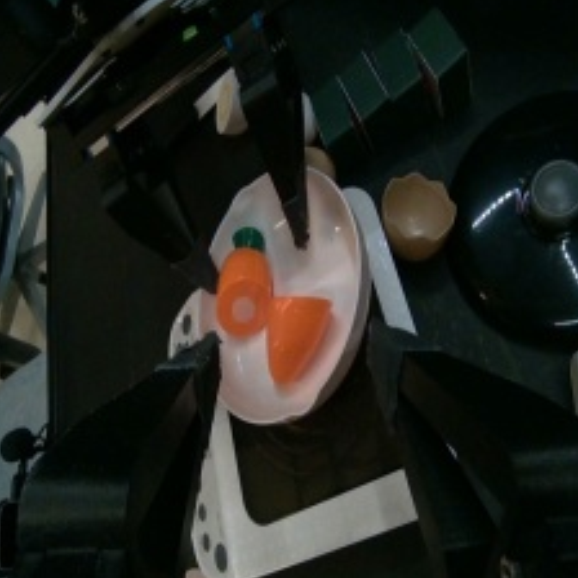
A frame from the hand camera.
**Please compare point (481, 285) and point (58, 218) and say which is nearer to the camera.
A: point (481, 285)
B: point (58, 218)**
A

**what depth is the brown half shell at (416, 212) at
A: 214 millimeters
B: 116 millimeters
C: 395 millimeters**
A

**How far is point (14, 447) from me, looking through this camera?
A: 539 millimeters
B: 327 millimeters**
B

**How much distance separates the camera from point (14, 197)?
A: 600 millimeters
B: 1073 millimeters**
B

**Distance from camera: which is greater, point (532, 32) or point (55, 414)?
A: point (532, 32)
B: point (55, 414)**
B

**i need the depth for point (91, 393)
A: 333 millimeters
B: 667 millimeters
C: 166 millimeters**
A

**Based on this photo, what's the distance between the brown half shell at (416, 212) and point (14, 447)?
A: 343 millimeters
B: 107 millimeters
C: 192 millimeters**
A

